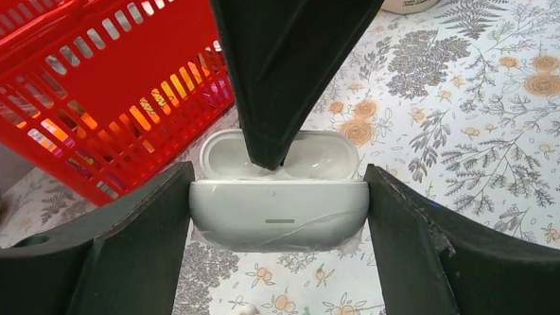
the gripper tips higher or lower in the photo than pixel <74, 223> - higher
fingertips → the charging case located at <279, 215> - 2.4 cm
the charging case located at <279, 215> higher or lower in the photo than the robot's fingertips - lower
